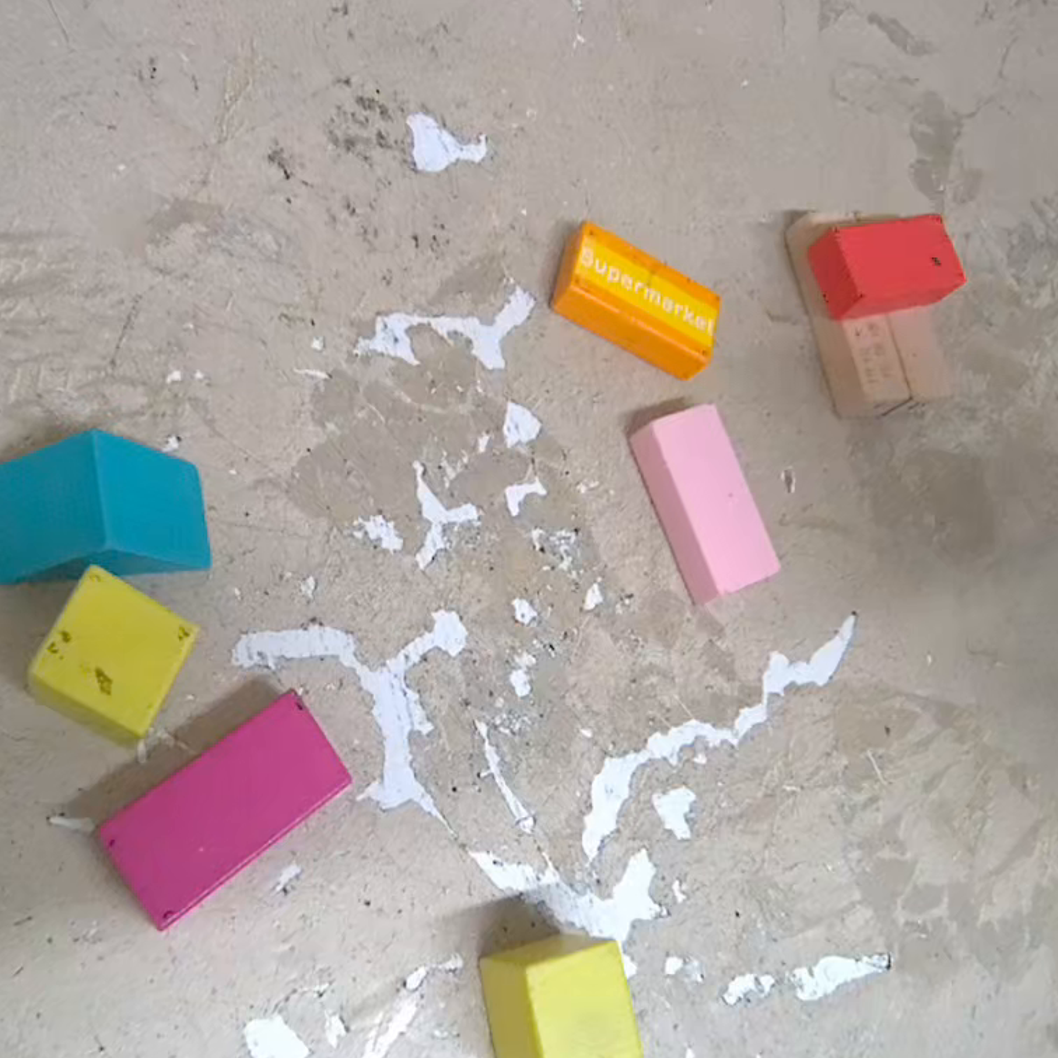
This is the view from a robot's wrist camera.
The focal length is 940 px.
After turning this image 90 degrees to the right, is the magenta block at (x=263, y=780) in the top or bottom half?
Top.
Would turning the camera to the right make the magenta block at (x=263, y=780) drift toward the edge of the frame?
Yes.
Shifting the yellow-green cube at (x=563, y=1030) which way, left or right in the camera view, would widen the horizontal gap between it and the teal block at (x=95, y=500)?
Right.
